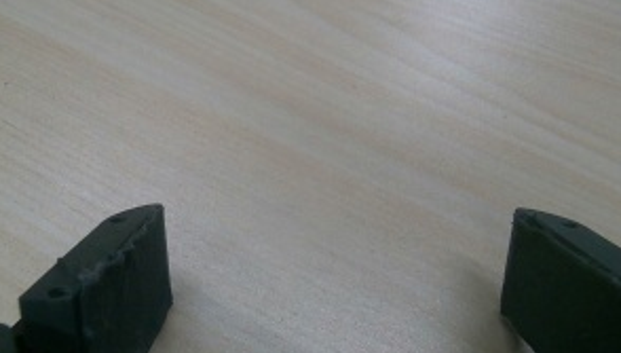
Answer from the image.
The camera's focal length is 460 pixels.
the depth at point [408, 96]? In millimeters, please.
Roughly 141mm
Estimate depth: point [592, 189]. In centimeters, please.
Roughly 12.8cm
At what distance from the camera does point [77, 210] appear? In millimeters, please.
Roughly 114mm
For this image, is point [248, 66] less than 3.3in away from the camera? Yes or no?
No
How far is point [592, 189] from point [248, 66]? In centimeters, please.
Roughly 10.5cm
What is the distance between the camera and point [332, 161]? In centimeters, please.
Roughly 12.7cm
